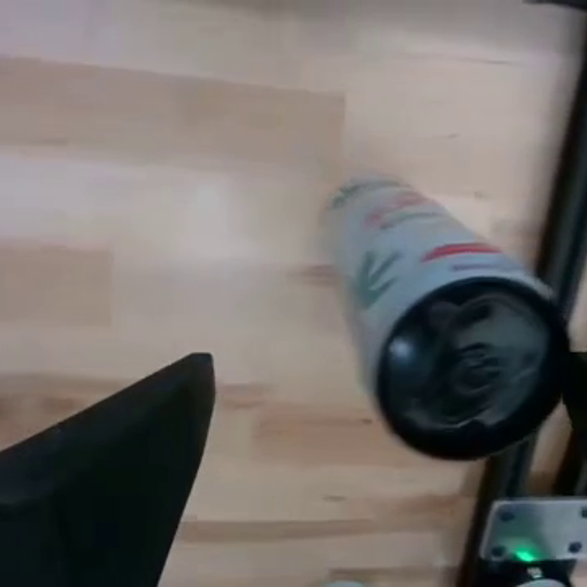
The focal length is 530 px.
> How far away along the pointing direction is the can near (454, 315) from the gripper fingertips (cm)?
2.8 cm
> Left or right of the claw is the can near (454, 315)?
Right
